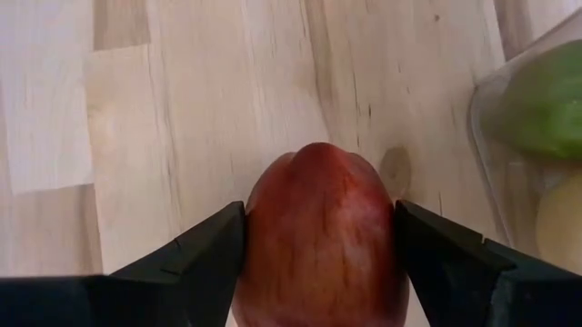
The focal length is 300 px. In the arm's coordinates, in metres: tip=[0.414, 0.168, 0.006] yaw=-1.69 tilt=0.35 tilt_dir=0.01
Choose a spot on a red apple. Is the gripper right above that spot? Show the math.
Red apple: at (317, 237)
Going straight down, the gripper lands at: (324, 215)
Offset right in the image ≈ -0.003 m
Offset up in the image ≈ 0.000 m
Image right, in the arm's axes = (cos(yaw), sin(yaw)) = (cos(-1.69), sin(-1.69)) = (-0.119, -0.993)
Image up, in the arm's axes = (-sin(yaw), cos(yaw)) = (0.993, -0.119)
Move = offset right × image right + offset up × image up = -0.003 × (-0.119, -0.993) + 0.000 × (0.993, -0.119) = (0.000, 0.003) m
New position = tip + move = (0.414, 0.168) + (0.000, 0.003) = (0.414, 0.171) m
Distance to move = √(0.000² + 0.003²) = 0.003 m
Lined up (within 0.02 m)? 0.003 < 0.02, so yes
